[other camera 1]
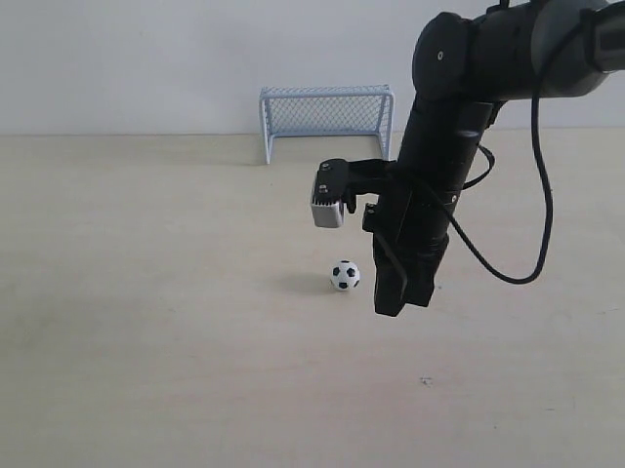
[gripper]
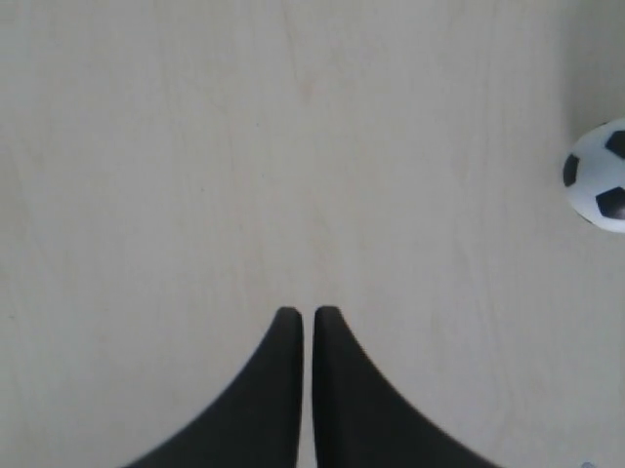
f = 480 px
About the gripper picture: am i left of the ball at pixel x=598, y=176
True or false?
true
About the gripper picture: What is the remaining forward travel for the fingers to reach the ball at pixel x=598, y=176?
approx. 1.5 inches
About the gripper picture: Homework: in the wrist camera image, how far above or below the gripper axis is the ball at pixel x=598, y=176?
up by 1.3 inches
